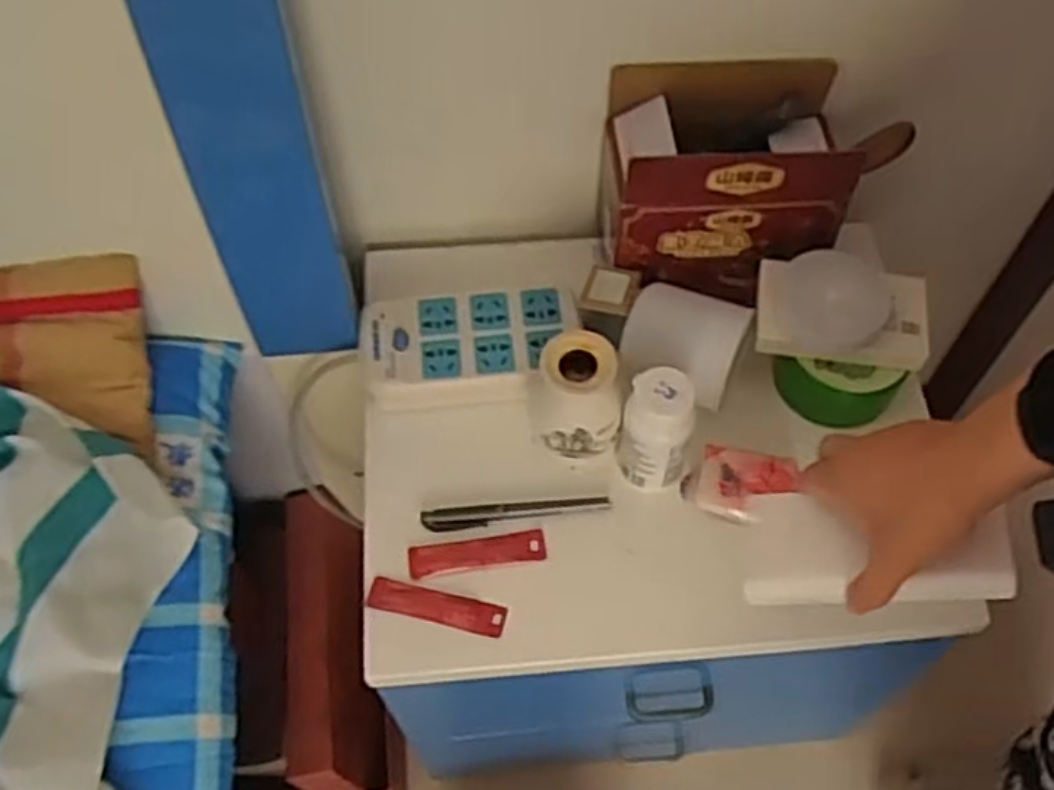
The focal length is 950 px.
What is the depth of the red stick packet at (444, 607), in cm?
66.4
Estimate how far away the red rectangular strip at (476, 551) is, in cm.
68.5
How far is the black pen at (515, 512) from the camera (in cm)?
70.0
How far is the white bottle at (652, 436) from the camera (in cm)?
67.2
